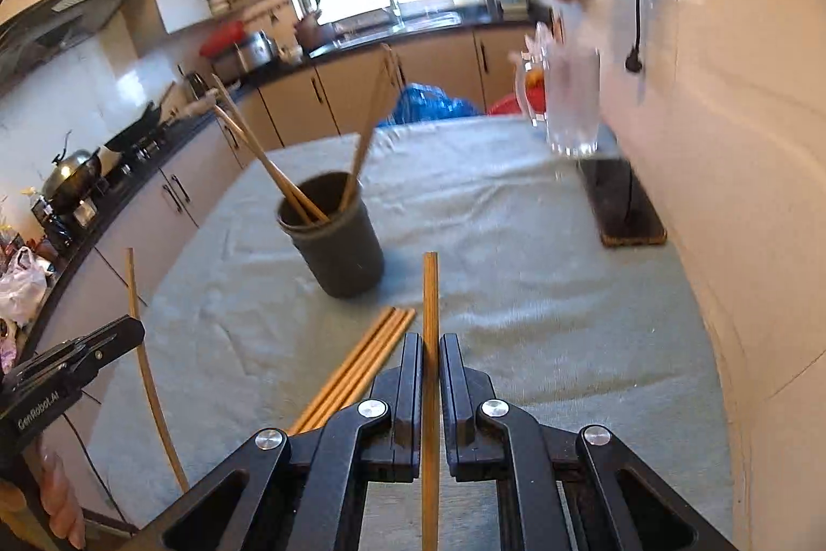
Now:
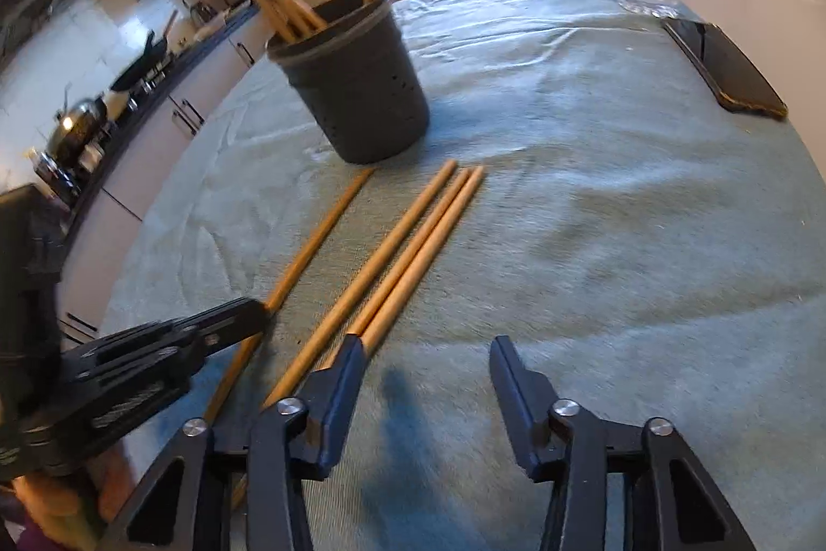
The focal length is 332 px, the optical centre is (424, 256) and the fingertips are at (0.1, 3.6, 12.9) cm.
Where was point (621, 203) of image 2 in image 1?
[498, 335]
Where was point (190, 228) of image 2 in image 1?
[203, 321]
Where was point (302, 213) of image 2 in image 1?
[298, 327]
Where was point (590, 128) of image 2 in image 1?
[489, 279]
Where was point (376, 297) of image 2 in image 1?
[347, 388]
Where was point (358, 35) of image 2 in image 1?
[343, 225]
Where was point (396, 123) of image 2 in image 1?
[361, 275]
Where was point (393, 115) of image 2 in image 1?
[360, 270]
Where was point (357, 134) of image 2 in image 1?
[336, 281]
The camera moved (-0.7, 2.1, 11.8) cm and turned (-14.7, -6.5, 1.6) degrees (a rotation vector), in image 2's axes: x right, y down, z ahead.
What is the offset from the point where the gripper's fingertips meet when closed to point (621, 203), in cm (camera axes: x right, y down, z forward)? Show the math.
Match in image 1: (498, 335)
Lens distortion: too large to triangulate
Estimated depth ≈ 14.5 cm
Right of the camera ≈ 10.0 cm
Down from the camera ≈ -2.7 cm
Offset = (right, down, depth) − fingertips = (10.0, -2.7, 14.5) − (0.1, 3.6, 12.9) = (9.9, -6.3, 1.6) cm
Would closing now pinch that exact spot? no
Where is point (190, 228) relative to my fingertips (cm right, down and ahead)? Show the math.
Match in image 1: (203, 321)
Lens distortion: large, but it mostly cancels out here
With the camera's turn undone = (203, 321) rotated by (14.7, 6.5, -1.6) degrees = (258, 239)
Shift in x = 258 − 190 = 68 px
Pixels from centre = 258 − 424 = -166 px
Depth = (focal length × move right − pixels from centre × move ahead) ÷ shift = (332 × (-0.7) − (-166) × 11.8) ÷ 68 = (-232.4 − (-1958.8)) ÷ 68 = 1726.4 ÷ 68 = 25.4 cm
Right of the camera ≈ -22.0 cm
Down from the camera ≈ -2.7 cm
Offset = (right, down, depth) − fingertips = (-22.0, -2.7, 25.4) − (0.1, 3.6, 12.9) = (-22.1, -6.3, 12.5) cm
Would closing now pinch that exact spot? no
